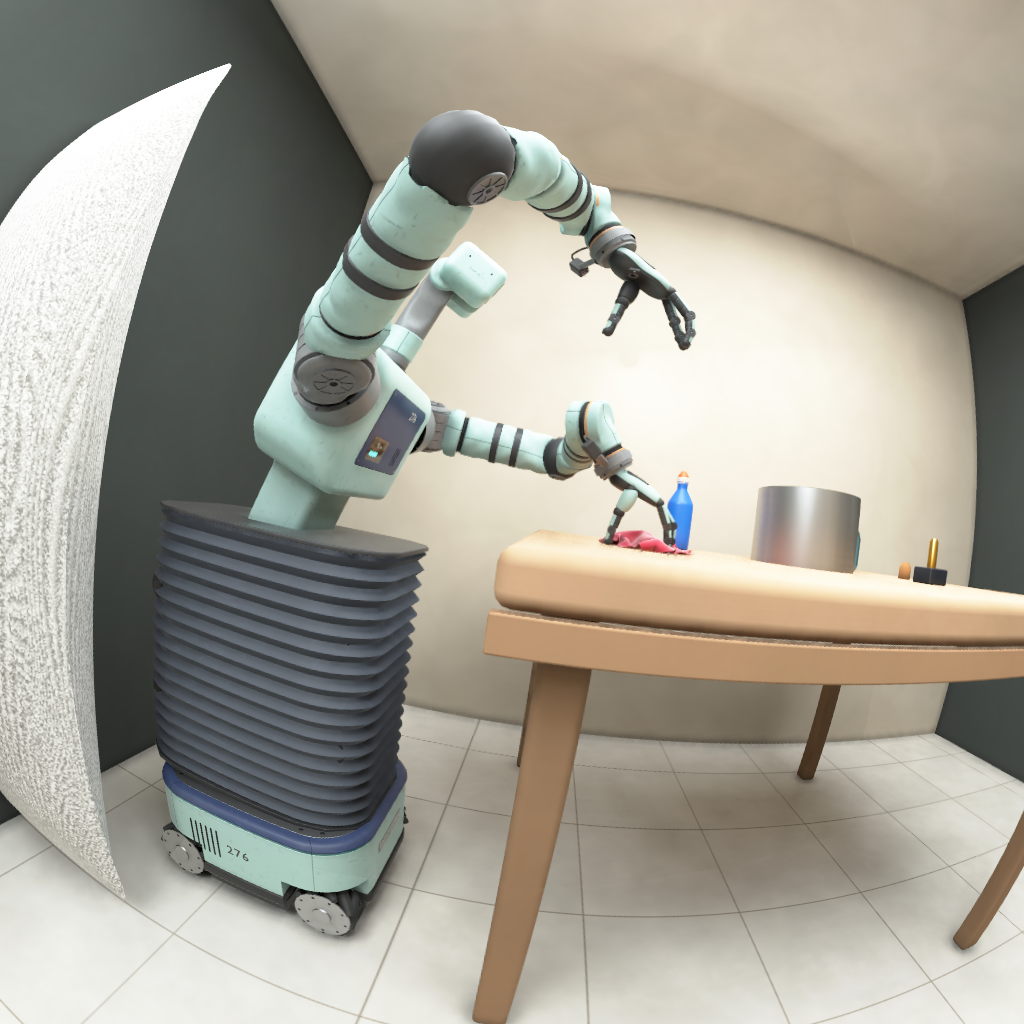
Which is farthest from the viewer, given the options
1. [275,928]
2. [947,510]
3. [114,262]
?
[947,510]

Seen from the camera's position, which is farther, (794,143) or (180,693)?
(794,143)

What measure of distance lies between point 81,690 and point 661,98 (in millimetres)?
2154

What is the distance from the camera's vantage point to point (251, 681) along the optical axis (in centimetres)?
63.6

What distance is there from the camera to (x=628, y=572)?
16.04 inches

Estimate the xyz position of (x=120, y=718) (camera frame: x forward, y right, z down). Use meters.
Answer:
(0.884, -1.036, 0.546)

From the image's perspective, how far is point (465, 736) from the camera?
1.590 metres

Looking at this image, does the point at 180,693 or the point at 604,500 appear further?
the point at 604,500

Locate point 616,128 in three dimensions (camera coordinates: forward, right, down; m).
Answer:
(1.366, 0.392, -1.440)

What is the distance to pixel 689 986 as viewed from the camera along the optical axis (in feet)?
1.701

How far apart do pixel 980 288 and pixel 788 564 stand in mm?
2307

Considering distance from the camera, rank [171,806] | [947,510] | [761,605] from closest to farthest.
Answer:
[761,605] < [171,806] < [947,510]

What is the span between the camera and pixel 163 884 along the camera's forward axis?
0.550 metres

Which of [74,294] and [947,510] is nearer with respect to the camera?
[74,294]

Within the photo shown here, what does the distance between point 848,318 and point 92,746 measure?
108.86 inches

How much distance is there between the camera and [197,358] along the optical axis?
1.099m

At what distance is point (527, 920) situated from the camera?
1.449ft

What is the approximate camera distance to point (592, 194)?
48.0 centimetres

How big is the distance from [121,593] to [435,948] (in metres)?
1.078

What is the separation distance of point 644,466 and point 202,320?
1559 mm

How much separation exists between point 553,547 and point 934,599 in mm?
443

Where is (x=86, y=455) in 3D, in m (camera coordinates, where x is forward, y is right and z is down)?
(0.473, -0.586, -0.078)

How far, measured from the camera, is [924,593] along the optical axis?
39.4 cm
